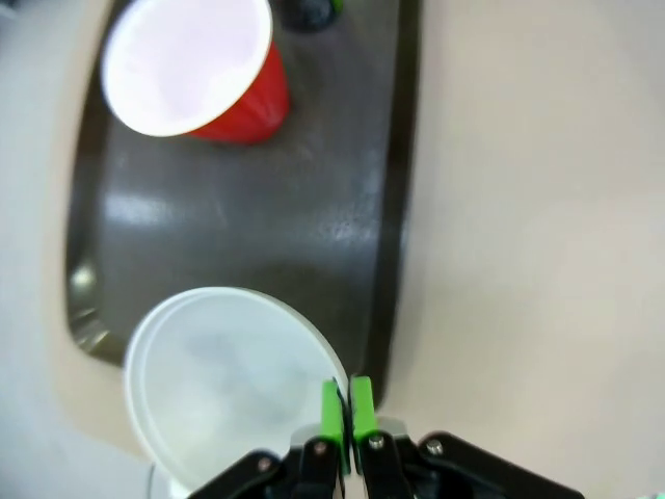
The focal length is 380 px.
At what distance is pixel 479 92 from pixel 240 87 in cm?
18.2

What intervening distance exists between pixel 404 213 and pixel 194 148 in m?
0.156

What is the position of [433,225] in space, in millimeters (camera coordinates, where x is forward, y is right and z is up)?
(255, 76, 23)

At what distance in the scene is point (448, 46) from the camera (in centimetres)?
23.8

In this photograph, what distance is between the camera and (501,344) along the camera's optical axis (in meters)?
0.263

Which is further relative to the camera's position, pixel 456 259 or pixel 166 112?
pixel 456 259

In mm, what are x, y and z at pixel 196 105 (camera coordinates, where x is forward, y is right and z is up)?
(153, -57, 68)

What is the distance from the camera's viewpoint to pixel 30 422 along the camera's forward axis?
30.1 cm

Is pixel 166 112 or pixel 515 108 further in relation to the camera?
pixel 515 108

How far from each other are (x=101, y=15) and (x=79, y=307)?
10.35 inches

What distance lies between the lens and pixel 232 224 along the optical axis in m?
0.258

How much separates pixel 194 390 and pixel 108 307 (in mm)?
165

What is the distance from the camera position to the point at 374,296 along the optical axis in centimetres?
25.8

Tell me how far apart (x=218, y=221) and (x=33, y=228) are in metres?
0.191

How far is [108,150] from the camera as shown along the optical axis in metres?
0.258

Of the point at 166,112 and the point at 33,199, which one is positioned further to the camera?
the point at 33,199

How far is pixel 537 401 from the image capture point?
0.268 metres

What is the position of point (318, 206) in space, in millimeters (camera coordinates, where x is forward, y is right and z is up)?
(254, -4, 35)

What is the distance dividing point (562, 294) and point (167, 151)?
322mm

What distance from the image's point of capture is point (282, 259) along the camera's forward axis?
0.854ft

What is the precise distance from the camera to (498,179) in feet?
0.814
